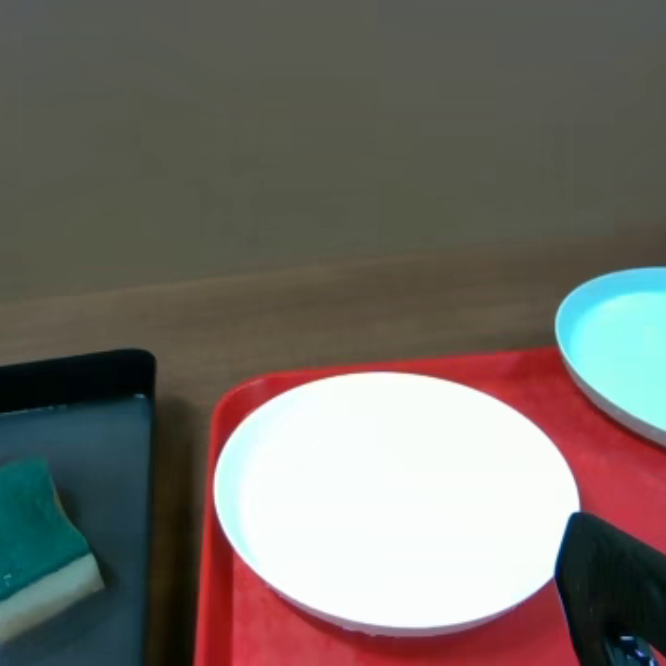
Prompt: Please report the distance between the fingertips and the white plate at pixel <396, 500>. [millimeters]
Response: 247mm.

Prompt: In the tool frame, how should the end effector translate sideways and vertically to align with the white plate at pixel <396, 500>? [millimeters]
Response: 74mm right, 151mm down.

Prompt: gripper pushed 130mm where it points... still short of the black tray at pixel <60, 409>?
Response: Yes.

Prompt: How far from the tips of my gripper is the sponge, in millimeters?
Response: 217mm.

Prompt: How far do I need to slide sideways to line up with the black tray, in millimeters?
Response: 143mm left.

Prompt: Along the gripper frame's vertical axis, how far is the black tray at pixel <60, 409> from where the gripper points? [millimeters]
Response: 164mm down.

